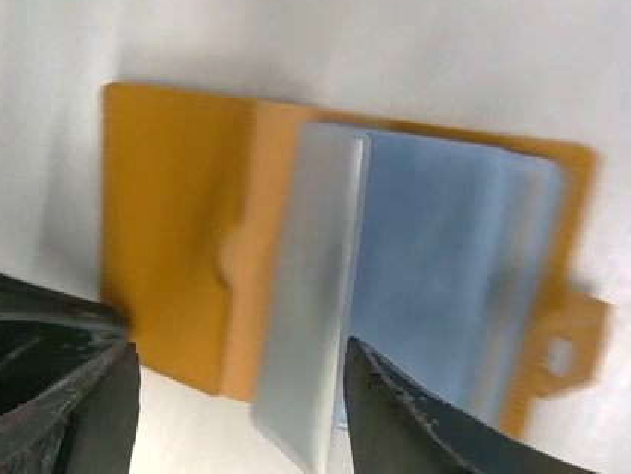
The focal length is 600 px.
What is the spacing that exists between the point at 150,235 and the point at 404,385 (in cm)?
12.5

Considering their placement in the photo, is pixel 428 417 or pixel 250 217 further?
pixel 250 217

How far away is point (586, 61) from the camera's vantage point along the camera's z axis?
0.563ft

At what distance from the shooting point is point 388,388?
11.0 cm

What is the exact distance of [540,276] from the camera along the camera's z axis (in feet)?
0.593

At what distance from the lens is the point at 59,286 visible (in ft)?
0.759

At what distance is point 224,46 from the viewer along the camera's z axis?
199 millimetres

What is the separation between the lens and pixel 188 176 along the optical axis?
0.653ft

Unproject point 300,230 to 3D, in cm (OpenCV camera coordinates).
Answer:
(-0.5, -0.2, 19.0)

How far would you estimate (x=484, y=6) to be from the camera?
0.176 meters

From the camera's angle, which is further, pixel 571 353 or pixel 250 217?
pixel 250 217

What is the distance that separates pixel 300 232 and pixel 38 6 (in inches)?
5.19

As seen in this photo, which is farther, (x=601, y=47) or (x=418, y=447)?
(x=601, y=47)

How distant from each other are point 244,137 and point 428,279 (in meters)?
0.073

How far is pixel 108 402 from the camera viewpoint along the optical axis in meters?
0.107

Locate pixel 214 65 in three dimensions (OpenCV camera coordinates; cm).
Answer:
(-3.4, -5.7, 20.1)

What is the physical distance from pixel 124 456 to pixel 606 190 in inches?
5.75

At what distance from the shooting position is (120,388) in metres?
0.118

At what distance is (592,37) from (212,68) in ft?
0.372

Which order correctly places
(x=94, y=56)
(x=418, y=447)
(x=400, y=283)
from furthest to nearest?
(x=94, y=56) → (x=400, y=283) → (x=418, y=447)

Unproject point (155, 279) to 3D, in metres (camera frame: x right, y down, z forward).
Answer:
(-0.058, 0.015, 0.211)

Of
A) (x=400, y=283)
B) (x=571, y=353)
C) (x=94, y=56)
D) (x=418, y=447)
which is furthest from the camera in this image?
(x=94, y=56)

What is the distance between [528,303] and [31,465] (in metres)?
0.149
